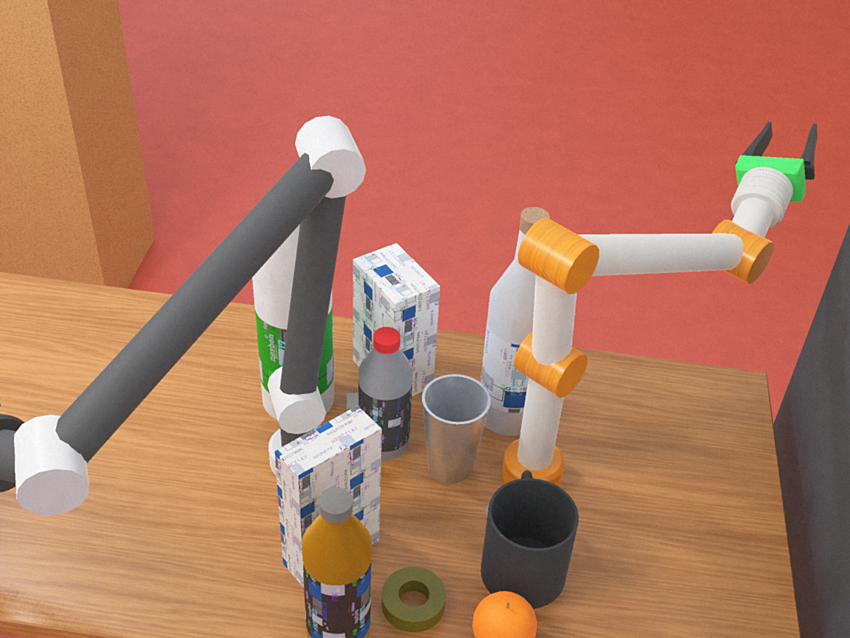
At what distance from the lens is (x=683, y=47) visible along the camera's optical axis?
3800 millimetres

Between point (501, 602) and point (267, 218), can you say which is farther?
point (501, 602)

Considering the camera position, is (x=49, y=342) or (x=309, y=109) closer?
(x=49, y=342)

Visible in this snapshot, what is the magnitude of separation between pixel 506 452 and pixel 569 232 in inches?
12.99

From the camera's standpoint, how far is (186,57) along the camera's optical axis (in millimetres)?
3592

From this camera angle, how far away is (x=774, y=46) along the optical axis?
3.834 m

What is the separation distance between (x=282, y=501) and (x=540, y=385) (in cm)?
29.1

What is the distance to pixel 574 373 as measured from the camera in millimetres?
1121

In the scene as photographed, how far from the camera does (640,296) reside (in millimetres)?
2773

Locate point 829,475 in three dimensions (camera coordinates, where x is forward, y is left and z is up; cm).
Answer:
(120.4, -45.2, -17.4)

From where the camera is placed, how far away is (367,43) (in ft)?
12.203

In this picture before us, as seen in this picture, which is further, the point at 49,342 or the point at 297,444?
the point at 49,342

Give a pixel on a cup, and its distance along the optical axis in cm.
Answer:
(453, 437), 117.8 cm

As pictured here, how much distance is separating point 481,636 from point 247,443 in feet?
1.251

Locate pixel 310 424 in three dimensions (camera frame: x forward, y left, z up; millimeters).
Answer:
(1176, 125, -115)

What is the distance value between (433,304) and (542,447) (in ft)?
0.691

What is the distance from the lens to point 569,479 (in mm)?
1255

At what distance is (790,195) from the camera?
4.101ft
